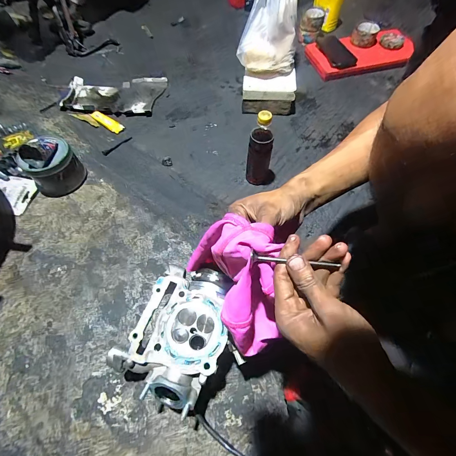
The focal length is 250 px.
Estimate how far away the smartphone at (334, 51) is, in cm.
86.1
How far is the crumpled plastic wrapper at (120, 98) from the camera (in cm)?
82.3
